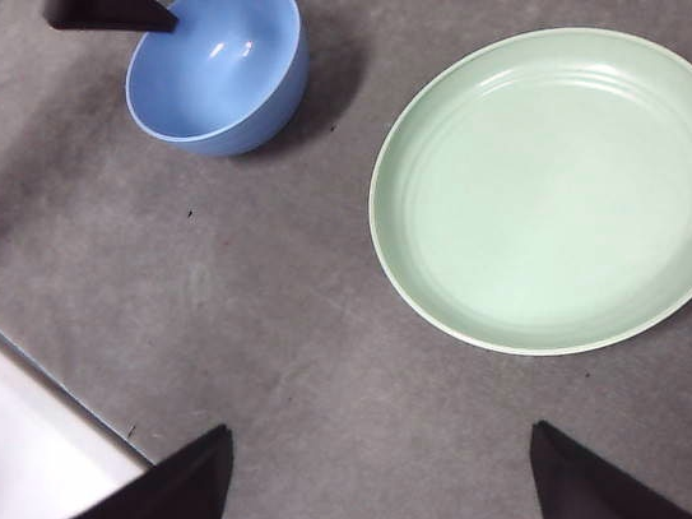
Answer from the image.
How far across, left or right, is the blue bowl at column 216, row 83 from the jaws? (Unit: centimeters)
Left: 12.8 cm
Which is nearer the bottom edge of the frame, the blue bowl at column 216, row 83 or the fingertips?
The fingertips
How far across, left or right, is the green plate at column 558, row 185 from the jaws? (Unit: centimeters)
Right: 10.5 cm
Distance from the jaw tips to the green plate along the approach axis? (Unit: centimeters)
23.9 cm
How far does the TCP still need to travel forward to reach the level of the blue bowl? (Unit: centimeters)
37.5 cm
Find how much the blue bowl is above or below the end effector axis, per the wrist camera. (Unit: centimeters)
Up: 7.0 cm
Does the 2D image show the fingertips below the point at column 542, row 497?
No
